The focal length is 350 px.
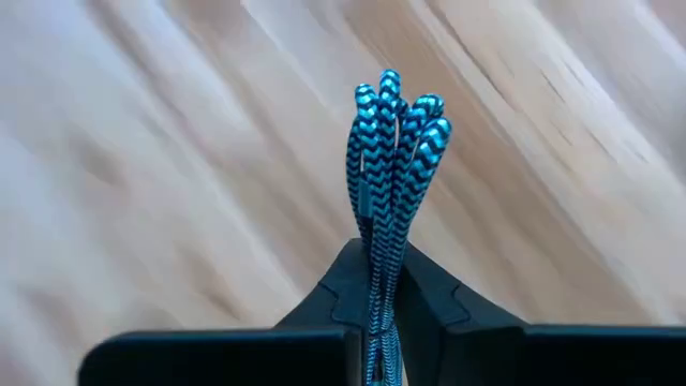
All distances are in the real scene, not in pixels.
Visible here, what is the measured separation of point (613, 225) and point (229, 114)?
0.779ft

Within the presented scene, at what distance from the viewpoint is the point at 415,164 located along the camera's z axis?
0.242 ft

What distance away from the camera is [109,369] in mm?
36

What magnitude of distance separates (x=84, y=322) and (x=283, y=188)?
0.178 metres

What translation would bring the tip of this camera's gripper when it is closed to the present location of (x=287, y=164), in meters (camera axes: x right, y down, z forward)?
(-0.049, -0.036, 0.108)

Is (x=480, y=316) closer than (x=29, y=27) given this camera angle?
Yes

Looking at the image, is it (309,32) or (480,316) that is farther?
(309,32)

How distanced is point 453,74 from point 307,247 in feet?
0.447

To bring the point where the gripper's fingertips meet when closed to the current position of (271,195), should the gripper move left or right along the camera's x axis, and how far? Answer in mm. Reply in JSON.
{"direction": "left", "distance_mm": 60}

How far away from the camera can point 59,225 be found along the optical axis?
24.2cm

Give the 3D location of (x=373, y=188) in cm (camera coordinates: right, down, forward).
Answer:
(0.5, -0.1, 7.9)

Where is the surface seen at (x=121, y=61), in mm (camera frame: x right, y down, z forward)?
(-151, -87, 227)

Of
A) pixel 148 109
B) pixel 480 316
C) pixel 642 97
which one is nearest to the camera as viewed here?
pixel 480 316

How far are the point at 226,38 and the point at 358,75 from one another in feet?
0.287

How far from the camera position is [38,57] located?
235 mm

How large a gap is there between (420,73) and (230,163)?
13.0cm

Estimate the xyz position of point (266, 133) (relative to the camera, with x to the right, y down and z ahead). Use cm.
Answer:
(-5.2, -3.7, 21.8)

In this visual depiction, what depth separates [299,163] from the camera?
0.216 m

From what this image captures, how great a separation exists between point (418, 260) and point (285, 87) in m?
0.161

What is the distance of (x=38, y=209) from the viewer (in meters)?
0.243

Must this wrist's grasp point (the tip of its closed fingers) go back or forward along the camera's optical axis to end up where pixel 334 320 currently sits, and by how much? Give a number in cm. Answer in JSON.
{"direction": "back", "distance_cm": 4.9}

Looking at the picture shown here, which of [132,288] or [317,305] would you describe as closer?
[317,305]

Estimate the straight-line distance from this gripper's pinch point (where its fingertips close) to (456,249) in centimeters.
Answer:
11.3

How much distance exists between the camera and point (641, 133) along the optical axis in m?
0.190

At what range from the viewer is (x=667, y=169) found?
18.9cm

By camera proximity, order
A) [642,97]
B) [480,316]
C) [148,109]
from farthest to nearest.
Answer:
[148,109]
[642,97]
[480,316]

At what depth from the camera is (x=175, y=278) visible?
0.764 feet
